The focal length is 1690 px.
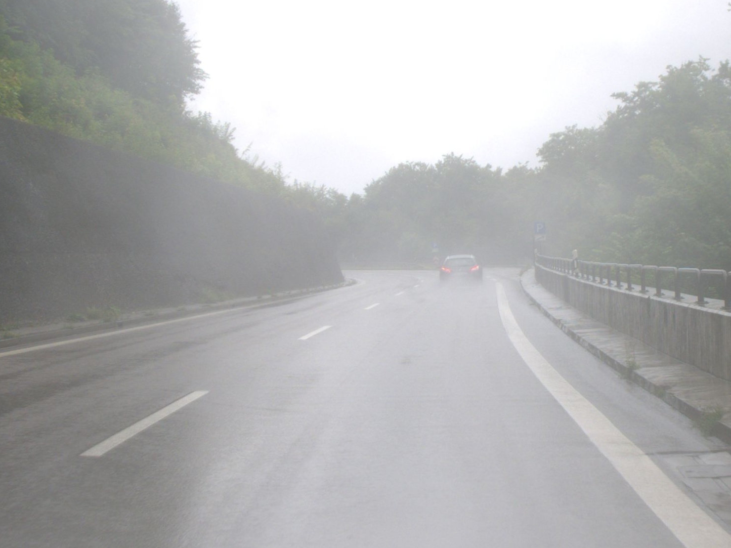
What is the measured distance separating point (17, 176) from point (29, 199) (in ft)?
2.18

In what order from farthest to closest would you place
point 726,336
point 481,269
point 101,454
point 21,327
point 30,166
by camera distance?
point 481,269
point 30,166
point 21,327
point 726,336
point 101,454

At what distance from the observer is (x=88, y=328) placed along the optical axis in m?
33.2

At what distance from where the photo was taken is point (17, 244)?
33157mm

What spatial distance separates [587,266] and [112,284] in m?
11.3

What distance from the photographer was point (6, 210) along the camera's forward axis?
33.7 metres

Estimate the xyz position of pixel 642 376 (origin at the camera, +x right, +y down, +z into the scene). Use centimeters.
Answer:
(321, 119, 1962)

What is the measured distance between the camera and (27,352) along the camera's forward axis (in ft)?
87.3

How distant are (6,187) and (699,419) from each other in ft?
71.1

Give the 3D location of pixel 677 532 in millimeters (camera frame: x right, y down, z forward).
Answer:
(1719, 1415, 9304)

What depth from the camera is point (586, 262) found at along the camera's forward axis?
40318 mm

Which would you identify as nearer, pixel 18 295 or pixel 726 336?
pixel 726 336

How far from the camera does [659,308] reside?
23.8m

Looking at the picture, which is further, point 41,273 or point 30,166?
point 30,166

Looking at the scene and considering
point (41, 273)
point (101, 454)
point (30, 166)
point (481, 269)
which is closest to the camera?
point (101, 454)

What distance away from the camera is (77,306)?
118 ft

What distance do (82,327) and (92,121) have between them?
29961 millimetres

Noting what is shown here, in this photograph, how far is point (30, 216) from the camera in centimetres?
3506

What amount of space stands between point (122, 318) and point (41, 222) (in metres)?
2.99

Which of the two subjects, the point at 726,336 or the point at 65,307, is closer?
the point at 726,336

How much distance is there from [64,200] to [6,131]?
3.23m

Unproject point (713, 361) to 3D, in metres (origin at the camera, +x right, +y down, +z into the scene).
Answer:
(3.97, 0.99, 19.26)

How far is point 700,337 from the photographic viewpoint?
2018 centimetres
